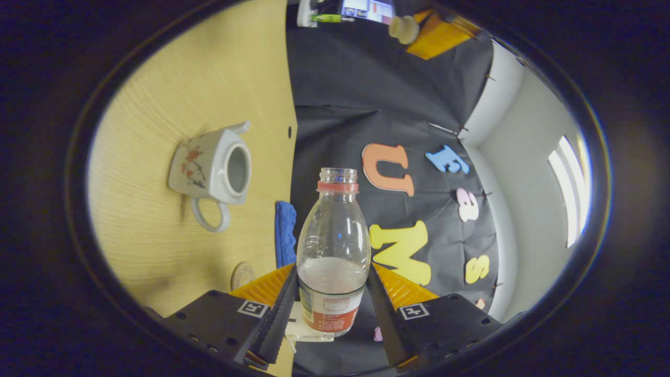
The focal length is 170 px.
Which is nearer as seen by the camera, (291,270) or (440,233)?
(291,270)

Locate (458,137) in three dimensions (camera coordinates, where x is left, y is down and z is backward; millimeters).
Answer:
(-1305, -668, -1355)

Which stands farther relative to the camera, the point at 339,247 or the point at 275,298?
the point at 339,247

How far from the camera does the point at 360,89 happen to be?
2.844 ft

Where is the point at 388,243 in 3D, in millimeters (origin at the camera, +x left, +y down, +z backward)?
(-232, 257, -697)

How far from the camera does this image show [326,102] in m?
0.95

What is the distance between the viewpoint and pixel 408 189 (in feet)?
2.84

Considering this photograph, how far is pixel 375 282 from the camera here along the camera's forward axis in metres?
0.11

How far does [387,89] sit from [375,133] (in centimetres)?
36.6

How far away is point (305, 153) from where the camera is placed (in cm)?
85.6

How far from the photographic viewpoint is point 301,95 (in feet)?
2.82

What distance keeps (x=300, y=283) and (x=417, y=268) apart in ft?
2.44

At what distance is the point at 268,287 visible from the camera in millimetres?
91

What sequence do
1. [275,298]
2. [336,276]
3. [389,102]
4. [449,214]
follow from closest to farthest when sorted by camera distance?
[275,298]
[336,276]
[449,214]
[389,102]

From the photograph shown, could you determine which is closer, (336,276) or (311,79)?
(336,276)

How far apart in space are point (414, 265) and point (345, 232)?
739mm

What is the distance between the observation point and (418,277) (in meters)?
0.62

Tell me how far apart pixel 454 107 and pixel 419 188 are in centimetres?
99.9

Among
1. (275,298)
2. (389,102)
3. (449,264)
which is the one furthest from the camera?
(389,102)

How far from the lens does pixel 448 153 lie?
1.13 metres

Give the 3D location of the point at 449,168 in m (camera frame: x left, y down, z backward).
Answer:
(-0.846, -0.200, -1.034)

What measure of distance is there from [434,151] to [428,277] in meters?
0.99

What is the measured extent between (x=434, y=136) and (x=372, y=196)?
93.9cm
